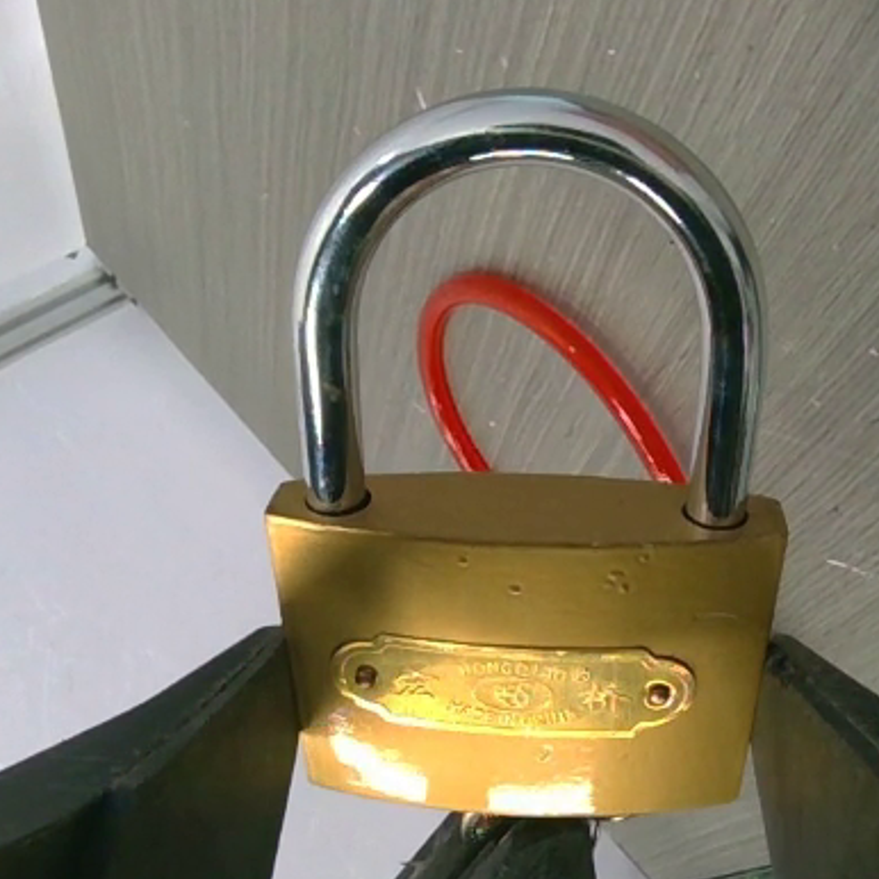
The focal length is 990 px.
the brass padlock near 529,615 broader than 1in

yes

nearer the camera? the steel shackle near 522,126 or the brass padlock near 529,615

the steel shackle

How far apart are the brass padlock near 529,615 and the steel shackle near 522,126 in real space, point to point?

~2.3in

